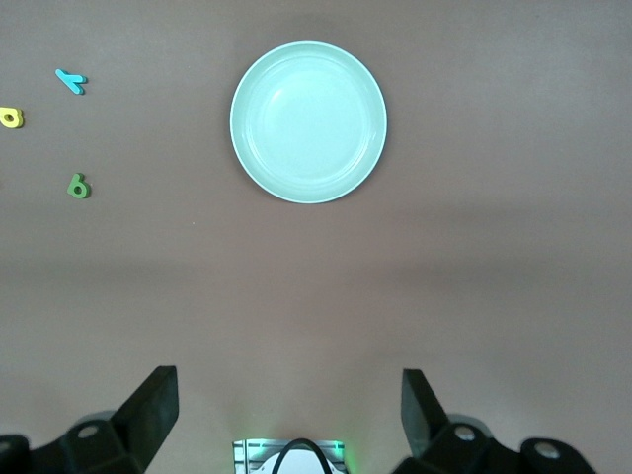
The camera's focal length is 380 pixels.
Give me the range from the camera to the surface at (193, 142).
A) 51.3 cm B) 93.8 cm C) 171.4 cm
A
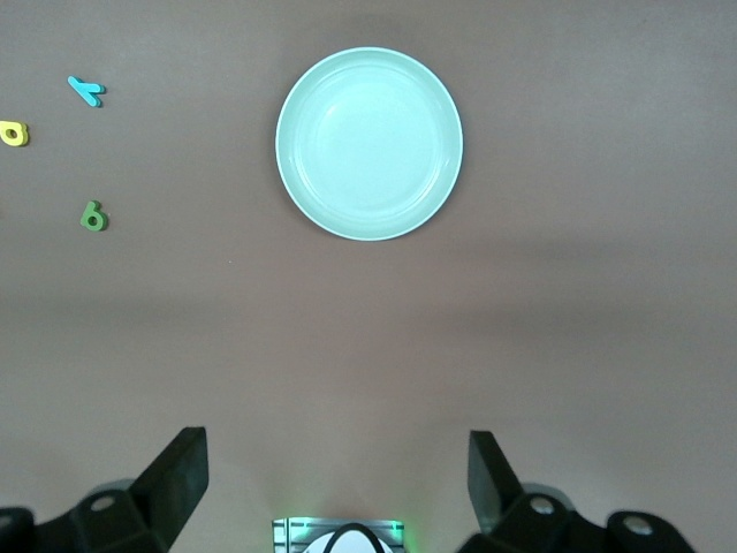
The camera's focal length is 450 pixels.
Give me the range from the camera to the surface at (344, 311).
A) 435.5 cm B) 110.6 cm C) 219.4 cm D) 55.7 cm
D
